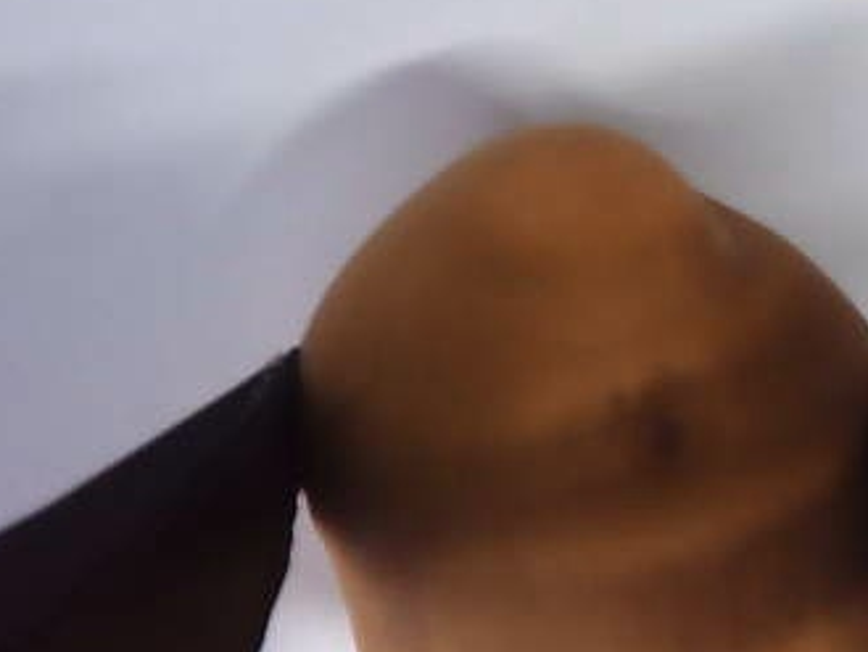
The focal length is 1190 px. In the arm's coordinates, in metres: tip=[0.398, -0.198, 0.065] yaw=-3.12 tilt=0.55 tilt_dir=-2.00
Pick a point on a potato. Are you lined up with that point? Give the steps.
Potato: pixel (618, 444)
Spot straight below the gripper: (596, 394)
Error right in the image ~ -0.004 m
Error up in the image ~ -0.003 m
Image right, in the arm's axes = (cos(yaw), sin(yaw)) = (cos(-3.12), sin(-3.12)) = (-1.000, -0.022)
Image up, in the arm's axes = (-sin(yaw), cos(yaw)) = (0.022, -1.000)
Move = error right * image right + error up * image up = -0.004 * (-1.000, -0.022) + (-0.003) * (0.022, -1.000) = (0.004, 0.003) m
Goal = tip + move = (0.398, -0.198) + (0.004, 0.003) = (0.402, -0.195) m
Distance to move = sqrt(0.004**2 + 0.003**2) = 0.005 m
Lined up (within 0.02 m)? 0.005 < 0.02, so yes
